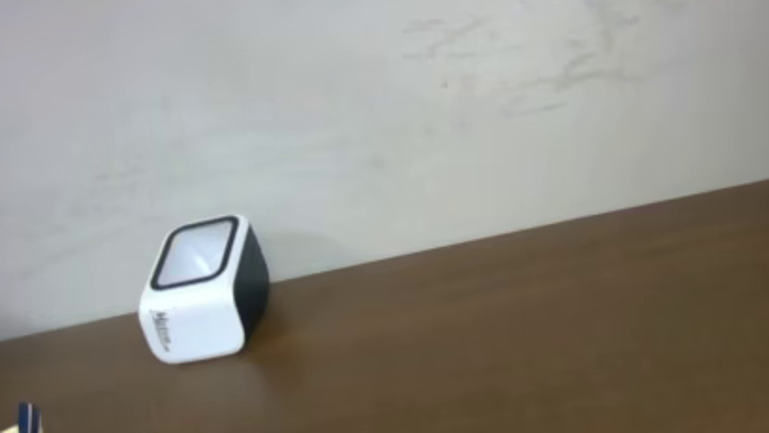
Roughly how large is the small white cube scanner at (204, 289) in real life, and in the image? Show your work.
Actual size ≈ 11.5 cm
Edges: (142, 302), (267, 277)
Size in the image = sqrt((267 - 142)^2 + (302 - 277)^2) = 127 px
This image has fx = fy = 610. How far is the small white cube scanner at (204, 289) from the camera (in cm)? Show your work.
Distance = focal length * actual size / size in the image = 610 * 11.5 / 127 = 55.2 cm
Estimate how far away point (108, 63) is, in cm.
54.8
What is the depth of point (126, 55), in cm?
54.5
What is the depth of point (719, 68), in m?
0.54
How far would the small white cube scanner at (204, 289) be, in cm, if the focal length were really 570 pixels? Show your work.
Distance = focal length * actual size / size in the image = 570 * 11.5 / 127 = 51.6 cm
